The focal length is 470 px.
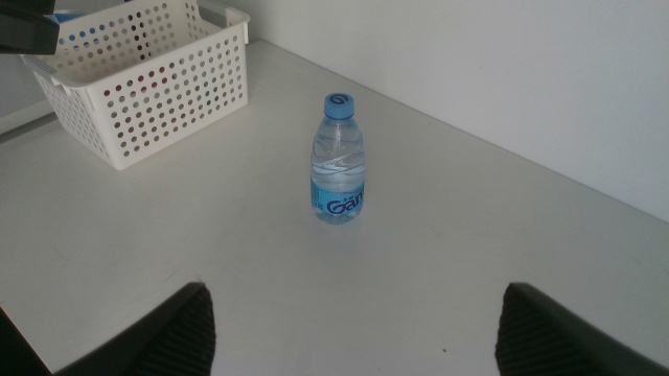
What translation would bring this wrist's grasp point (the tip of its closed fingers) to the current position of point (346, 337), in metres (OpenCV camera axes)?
(0.006, 0.120, 0.361)

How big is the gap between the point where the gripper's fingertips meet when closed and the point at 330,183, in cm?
41.5

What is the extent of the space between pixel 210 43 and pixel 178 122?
12.2 centimetres

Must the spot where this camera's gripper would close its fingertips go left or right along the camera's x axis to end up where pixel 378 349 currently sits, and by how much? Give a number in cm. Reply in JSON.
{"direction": "right", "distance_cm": 3.7}

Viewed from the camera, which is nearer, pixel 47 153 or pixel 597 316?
pixel 597 316

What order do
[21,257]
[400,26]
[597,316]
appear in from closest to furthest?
[597,316] < [21,257] < [400,26]

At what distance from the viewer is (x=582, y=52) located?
1.831 ft

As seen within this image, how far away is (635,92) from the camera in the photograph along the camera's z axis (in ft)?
1.78

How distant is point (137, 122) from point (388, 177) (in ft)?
1.13

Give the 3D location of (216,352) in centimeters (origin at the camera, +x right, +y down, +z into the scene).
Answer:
(-11.5, 16.2, 46.6)

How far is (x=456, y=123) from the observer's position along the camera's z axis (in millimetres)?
743

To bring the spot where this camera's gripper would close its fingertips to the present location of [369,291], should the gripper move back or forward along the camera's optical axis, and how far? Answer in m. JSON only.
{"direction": "forward", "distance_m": 0.402}

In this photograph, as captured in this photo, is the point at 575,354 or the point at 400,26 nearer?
the point at 575,354

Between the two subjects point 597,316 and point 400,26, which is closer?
point 597,316

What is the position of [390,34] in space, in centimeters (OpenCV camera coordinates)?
(8.7, -23.7, 73.6)

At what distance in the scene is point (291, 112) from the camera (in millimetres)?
775

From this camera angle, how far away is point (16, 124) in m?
0.73

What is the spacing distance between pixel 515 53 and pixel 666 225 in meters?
0.29

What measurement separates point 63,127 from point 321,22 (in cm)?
45.0

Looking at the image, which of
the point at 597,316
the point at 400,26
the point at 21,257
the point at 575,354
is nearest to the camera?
the point at 575,354

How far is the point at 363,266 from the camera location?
54.6 cm

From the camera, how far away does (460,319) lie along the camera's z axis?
49.7 cm

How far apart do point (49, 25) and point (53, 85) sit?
1.048 feet

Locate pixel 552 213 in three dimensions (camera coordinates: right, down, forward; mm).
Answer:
(280, 33, 611)

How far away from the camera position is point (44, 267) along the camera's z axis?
1.760ft

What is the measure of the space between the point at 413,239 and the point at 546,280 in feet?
0.50

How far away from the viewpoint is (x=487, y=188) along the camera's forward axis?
64.6 cm
